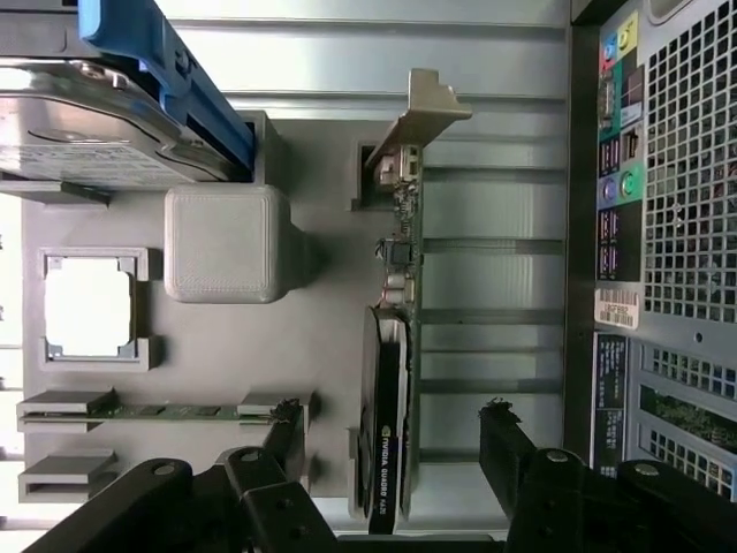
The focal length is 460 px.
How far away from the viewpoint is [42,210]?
0.798 feet

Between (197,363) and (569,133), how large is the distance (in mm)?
234

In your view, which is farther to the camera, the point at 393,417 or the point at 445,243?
the point at 445,243

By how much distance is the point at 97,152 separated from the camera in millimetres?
154

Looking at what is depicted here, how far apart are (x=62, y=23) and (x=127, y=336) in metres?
0.17

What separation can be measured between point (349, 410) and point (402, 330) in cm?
9.5

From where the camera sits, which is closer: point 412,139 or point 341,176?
point 412,139

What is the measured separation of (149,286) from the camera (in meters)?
0.24

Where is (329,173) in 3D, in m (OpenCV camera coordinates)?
(-0.020, -0.059, 0.246)

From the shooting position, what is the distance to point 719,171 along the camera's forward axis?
0.16 metres

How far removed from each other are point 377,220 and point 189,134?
12.0cm

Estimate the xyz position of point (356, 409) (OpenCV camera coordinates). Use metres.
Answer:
(-0.006, 0.070, 0.251)

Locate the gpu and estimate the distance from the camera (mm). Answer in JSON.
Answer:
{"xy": [397, 289], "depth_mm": 182}

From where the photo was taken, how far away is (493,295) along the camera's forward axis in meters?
0.26

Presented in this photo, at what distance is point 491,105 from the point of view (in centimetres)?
25.1

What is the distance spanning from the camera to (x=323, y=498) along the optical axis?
253mm

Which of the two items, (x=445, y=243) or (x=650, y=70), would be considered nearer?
(x=650, y=70)

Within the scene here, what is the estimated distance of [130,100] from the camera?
0.375ft
